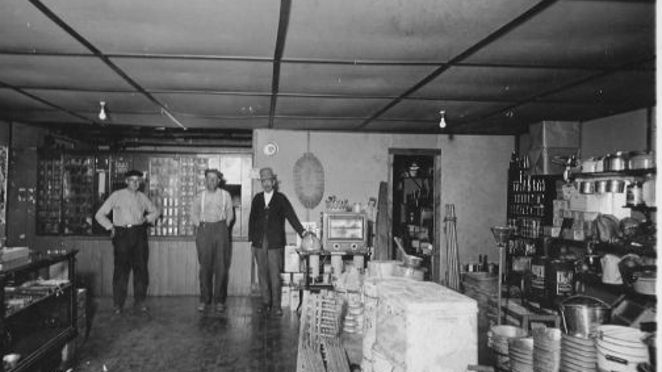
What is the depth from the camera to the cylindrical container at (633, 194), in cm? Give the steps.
Edges: (634, 181), (634, 207)
True size across the view ≈ 22.0 cm
Size in pixels = 207 − 181 = 26 px
Focal length ≈ 450 px
Depth = focal length × true size ÷ size in pixels = 450 × 22.0 ÷ 26 = 380.8 cm
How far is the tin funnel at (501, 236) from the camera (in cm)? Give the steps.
Edges: (490, 230), (513, 230)
True size across the view ≈ 27.1 cm
Size in pixels = 513 − 490 = 23 px
Depth = focal length × true size ÷ size in pixels = 450 × 27.1 ÷ 23 = 530.2 cm
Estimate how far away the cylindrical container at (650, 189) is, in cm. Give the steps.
Edges: (649, 175), (649, 207)
True size across the view ≈ 26.4 cm
Size in pixels = 207 − 175 = 32 px
Depth = focal length × true size ÷ size in pixels = 450 × 26.4 ÷ 32 = 371.2 cm
